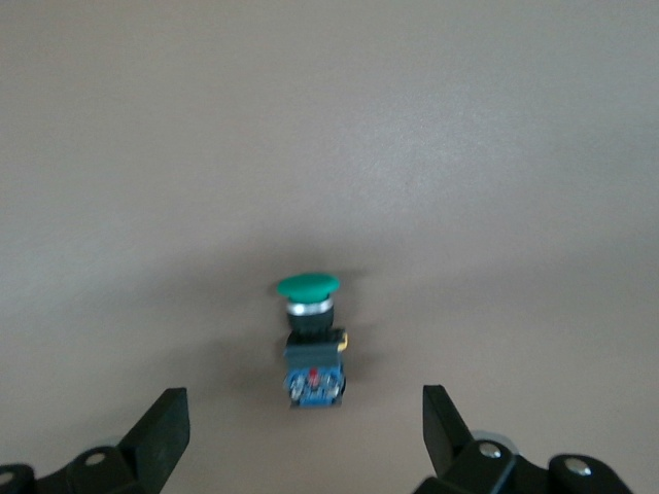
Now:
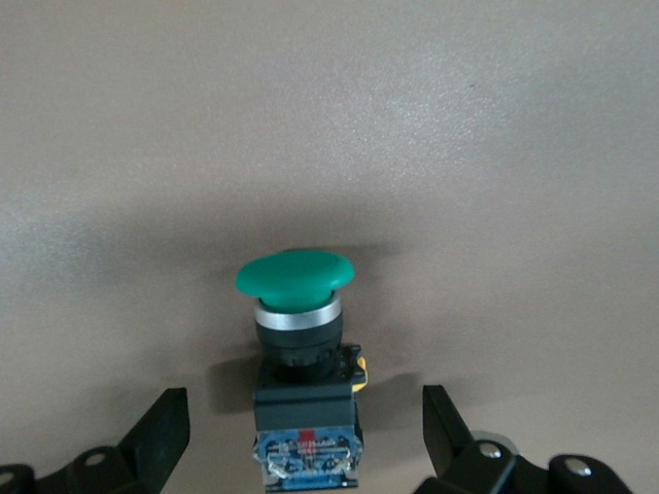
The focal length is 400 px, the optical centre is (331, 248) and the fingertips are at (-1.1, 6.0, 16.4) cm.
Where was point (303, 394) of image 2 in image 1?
[312, 349]
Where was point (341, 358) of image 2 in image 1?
[333, 333]
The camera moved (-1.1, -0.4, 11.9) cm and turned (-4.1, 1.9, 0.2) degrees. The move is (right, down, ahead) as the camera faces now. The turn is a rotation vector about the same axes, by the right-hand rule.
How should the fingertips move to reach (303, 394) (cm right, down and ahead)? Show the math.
Match in image 1: (312, 349)
Lens distortion: small
Corrected for the turn = (312, 349) rotated by (4.1, -1.9, -0.2) degrees = (299, 319)
Shift in y = 319 − 394 = -75 px
Pixels from centre = 319 − 248 = 71 px
Depth = (focal length × move down − pixels from centre × move ahead) / shift = (400 × (-0.4) − 71 × 11.9) / (-75) = (-160 − 844.9) / (-75) = -1004.9 / (-75) = 13.4 cm
Right of the camera = (x − centre x) × depth / focal length = (303 − 331) × 13.4 / 400 = -0.9 cm
Down from the camera = (y − centre y) × depth / focal length = (394 − 248) × 13.4 / 400 = 4.9 cm
Offset = (right, down, depth) − fingertips = (-0.9, 4.9, 13.4) − (-1.1, 6.0, 16.4) = (0.2, -1.1, -3.0) cm
Would the fingertips close on that exact spot? maybe
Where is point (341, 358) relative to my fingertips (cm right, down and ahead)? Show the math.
Match in image 1: (333, 333)
Lens distortion: small
Corrected for the turn = (333, 333) rotated by (4.1, -1.9, -0.2) degrees = (320, 304)
Shift in y = 304 − 358 = -54 px
Pixels from centre = 304 − 248 = 56 px
Depth = (focal length × move down − pixels from centre × move ahead) / shift = (400 × (-0.4) − 56 × 11.9) / (-54) = (-160 − 666.4) / (-54) = -826.4 / (-54) = 15.3 cm
Right of the camera = (x − centre x) × depth / focal length = (341 − 331) × 15.3 / 400 = 0.4 cm
Down from the camera = (y − centre y) × depth / focal length = (358 − 248) × 15.3 / 400 = 4.2 cm
Offset = (right, down, depth) − fingertips = (0.4, 4.2, 15.3) − (-1.1, 6.0, 16.4) = (1.5, -1.8, -1.1) cm
Would the fingertips close on that exact spot? no
